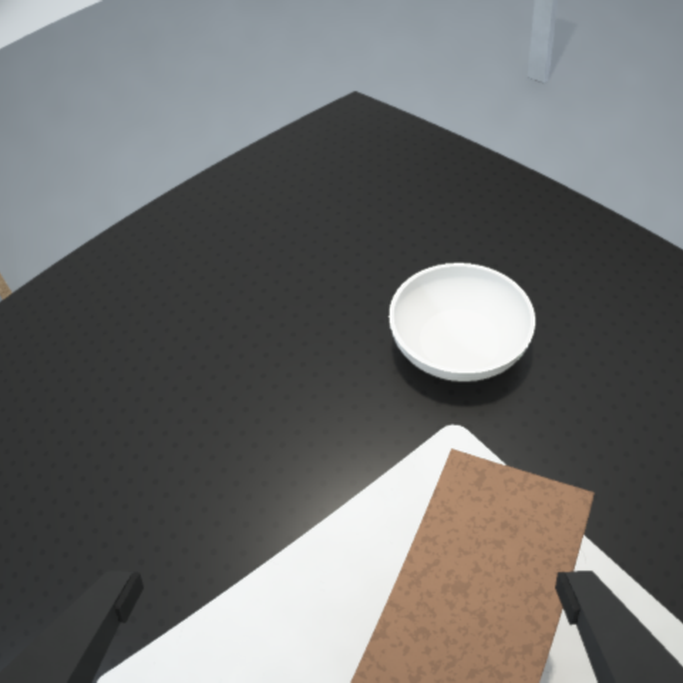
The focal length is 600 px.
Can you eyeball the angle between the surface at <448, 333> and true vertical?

approximately 90 degrees

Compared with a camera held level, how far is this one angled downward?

approximately 50 degrees

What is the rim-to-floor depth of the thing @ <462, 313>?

approximately 1.3 inches

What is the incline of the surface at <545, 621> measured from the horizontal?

approximately 0 degrees

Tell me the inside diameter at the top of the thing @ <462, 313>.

approximately 4.6 inches

